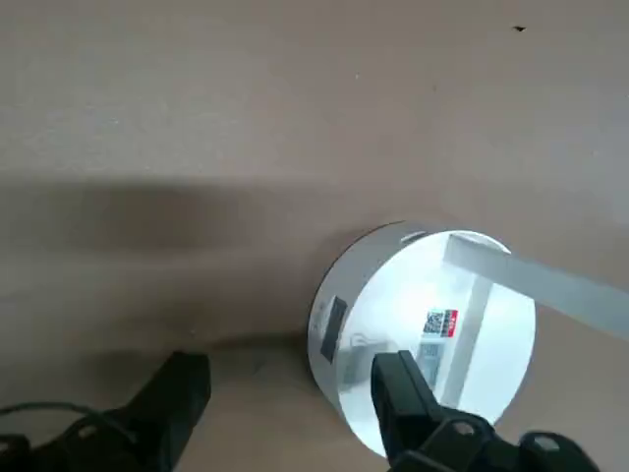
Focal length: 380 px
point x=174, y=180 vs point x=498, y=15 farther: point x=498, y=15
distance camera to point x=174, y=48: 15.5 centimeters
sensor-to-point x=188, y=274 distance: 17.0 centimeters
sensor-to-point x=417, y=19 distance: 19.2 centimeters
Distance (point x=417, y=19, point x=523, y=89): 8.1 centimeters
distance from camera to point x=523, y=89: 22.3 centimeters
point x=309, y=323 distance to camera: 19.4 centimeters
